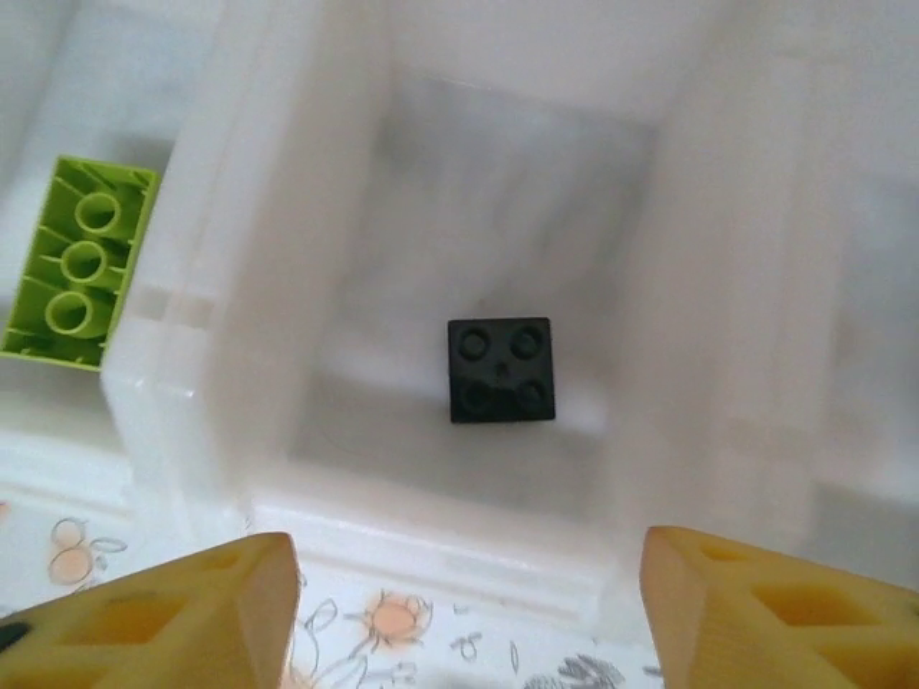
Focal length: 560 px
How far does the arm still need to advance before the fingertips are even with the small black cube, in centimeters? No need to be exact. Write numbers in words.

eight centimetres

I'm aiming for the green lego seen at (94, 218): left or right from here?

left

Forward gap along the tool axis between gripper tips and the green lego, in centimeters? No need to be exact. Write numbers in words.

eleven centimetres

Horizontally speaking, is the small black cube right of the tool tip?

yep

What vertical correction in the tool frame aligns the tool tip with the green lego, in centimeters? No need to be exact. Write numbers in words.

three centimetres up

